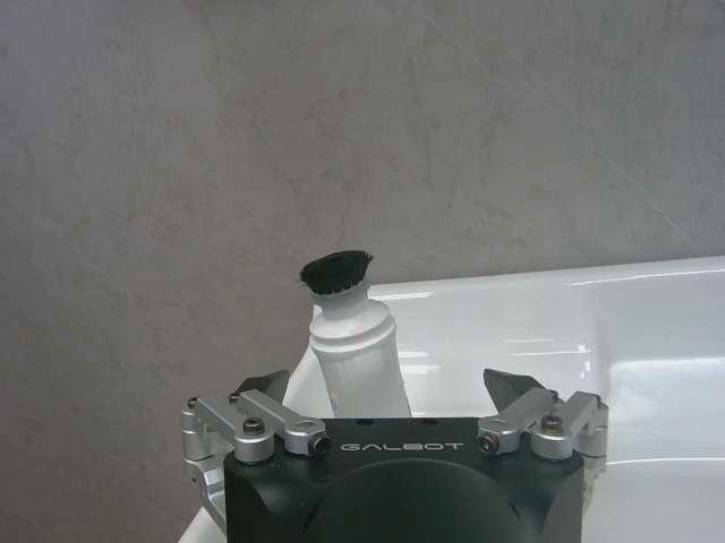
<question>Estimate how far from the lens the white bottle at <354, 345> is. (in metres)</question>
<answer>Roughly 0.186 m from the viewpoint.</answer>
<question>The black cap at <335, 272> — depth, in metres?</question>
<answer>It's roughly 0.186 m from the lens.</answer>
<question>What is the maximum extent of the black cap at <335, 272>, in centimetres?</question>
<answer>Around 3.0 cm, longest side.</answer>
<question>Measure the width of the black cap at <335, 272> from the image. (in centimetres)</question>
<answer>Looks like 1.7 cm.</answer>
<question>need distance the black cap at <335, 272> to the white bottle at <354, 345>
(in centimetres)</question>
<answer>roughly 3.2 cm</answer>
